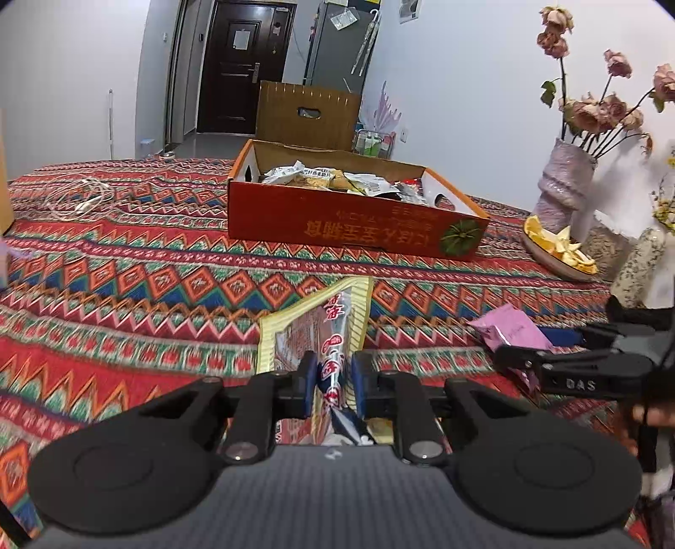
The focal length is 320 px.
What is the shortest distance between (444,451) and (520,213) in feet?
2.771

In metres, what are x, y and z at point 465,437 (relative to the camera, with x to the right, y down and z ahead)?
(0.034, 0.040, 0.069)

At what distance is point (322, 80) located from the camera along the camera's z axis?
244.9 cm

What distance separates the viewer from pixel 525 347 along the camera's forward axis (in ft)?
0.676

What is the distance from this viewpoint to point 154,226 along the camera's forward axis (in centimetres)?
32.6

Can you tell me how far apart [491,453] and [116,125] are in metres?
2.892

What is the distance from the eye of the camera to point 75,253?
0.812 ft

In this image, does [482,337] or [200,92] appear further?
[200,92]

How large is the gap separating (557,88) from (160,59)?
3047 mm

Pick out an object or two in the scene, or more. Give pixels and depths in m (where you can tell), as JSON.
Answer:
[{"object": "brown carton", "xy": [308, 114], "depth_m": 1.068}, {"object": "pink packet", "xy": [511, 329], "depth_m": 0.247}, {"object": "open red cardboard box", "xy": [338, 219], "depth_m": 0.336}, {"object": "white cable", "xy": [80, 198]}, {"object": "yellow-edged snack packet", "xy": [321, 321]}]

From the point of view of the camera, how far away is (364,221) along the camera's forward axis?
341 mm

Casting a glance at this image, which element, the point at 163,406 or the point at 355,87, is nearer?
the point at 163,406

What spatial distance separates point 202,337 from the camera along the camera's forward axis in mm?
215

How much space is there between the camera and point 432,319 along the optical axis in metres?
0.287

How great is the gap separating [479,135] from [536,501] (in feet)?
4.380

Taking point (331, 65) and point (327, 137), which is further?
point (331, 65)

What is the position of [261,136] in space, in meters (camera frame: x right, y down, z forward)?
(-0.270, -0.529, 1.045)

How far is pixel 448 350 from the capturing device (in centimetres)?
25.6
